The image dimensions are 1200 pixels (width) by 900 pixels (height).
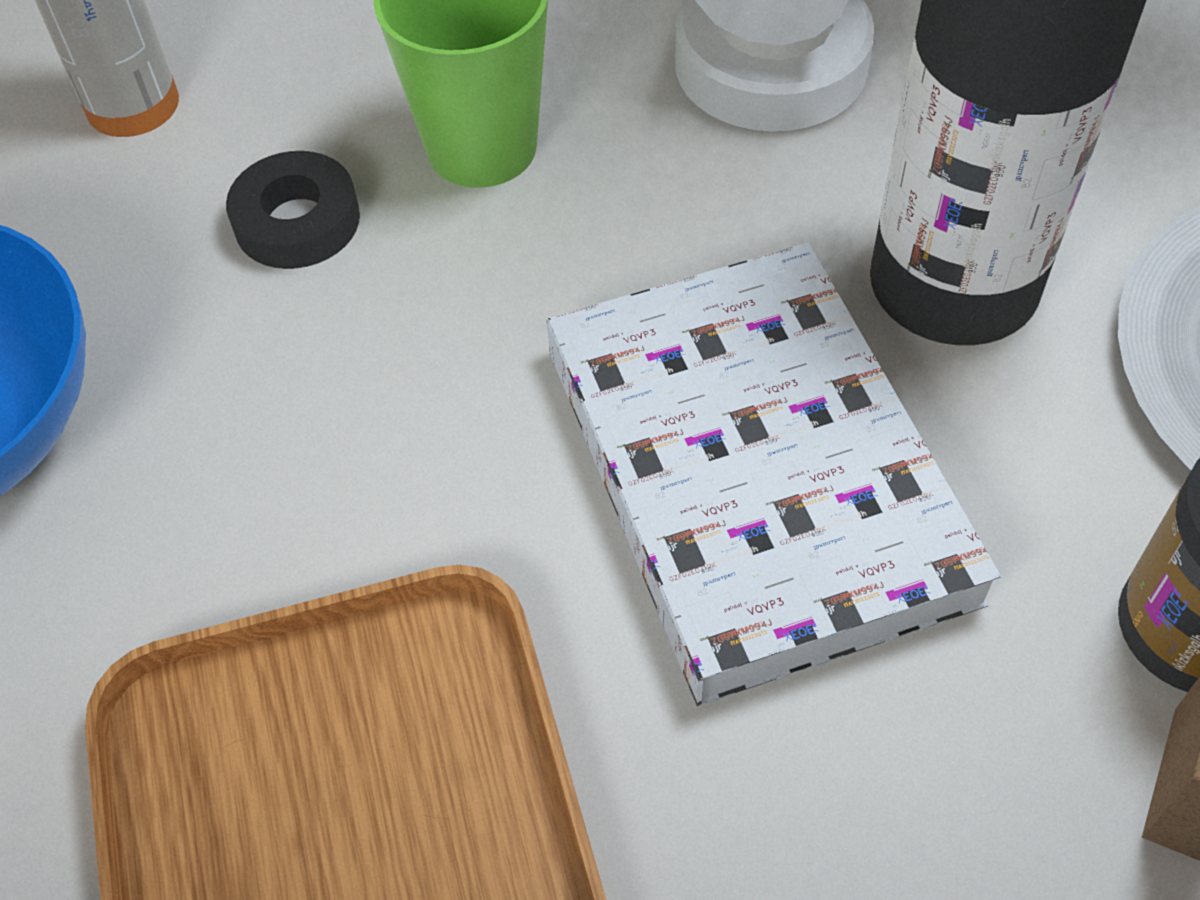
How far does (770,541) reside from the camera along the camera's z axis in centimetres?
62.7

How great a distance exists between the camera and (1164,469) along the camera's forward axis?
0.67 meters

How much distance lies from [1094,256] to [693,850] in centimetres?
38.1

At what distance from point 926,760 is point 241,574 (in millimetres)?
316

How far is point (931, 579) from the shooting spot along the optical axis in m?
0.61

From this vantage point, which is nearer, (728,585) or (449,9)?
(728,585)

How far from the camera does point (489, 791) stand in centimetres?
59.4

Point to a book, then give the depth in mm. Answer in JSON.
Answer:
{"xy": [765, 472], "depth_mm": 647}

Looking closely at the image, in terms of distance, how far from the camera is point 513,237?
767mm

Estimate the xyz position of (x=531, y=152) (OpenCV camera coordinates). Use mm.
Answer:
(-38, -164, 789)

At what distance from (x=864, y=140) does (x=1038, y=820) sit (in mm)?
390

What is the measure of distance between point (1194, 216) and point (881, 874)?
1.275ft

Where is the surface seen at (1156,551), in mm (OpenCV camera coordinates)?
(227, 41, 584)

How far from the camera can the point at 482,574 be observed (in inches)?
24.91

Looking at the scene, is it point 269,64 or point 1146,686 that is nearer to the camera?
point 1146,686

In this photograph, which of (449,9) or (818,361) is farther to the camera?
(449,9)

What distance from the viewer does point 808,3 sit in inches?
28.85

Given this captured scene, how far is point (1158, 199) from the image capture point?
767mm
